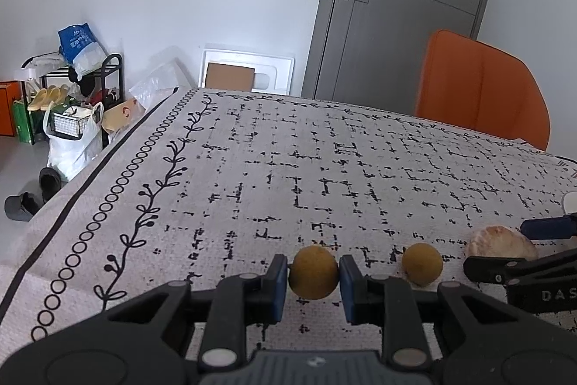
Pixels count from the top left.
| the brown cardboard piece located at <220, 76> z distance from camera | 148.9 centimetres |
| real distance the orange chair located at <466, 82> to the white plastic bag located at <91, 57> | 160.3 centimetres |
